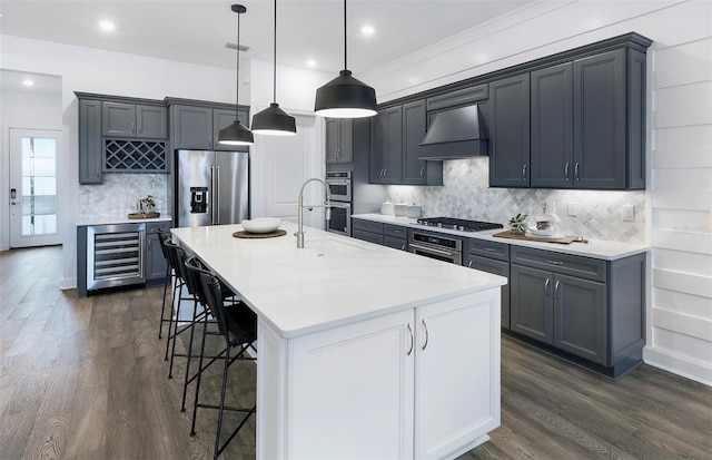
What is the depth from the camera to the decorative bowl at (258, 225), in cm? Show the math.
Edge pixels: (240, 225), (281, 223)
True size across the line of sight ≈ 36.3 cm
Size in the image = √((281 − 240)² + (225 − 223)²) = 41 px
Focal length ≈ 410 px
Distance from the camera = focal length × true size ÷ size in the image = 410 × 36.3 ÷ 41 = 363.0 cm
